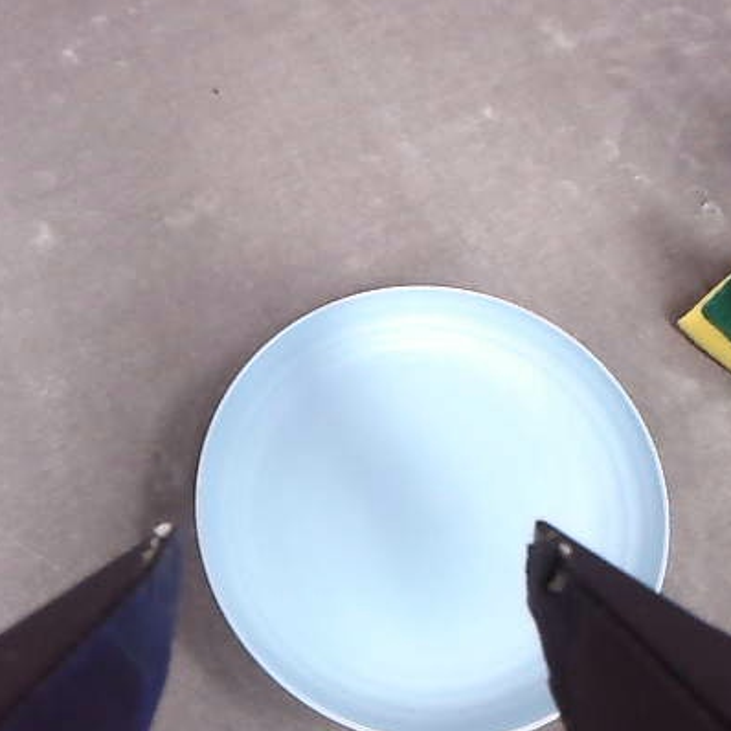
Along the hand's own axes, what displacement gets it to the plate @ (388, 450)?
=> Right by 14mm / down by 93mm / forward by 245mm
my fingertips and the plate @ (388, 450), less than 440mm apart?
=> Yes
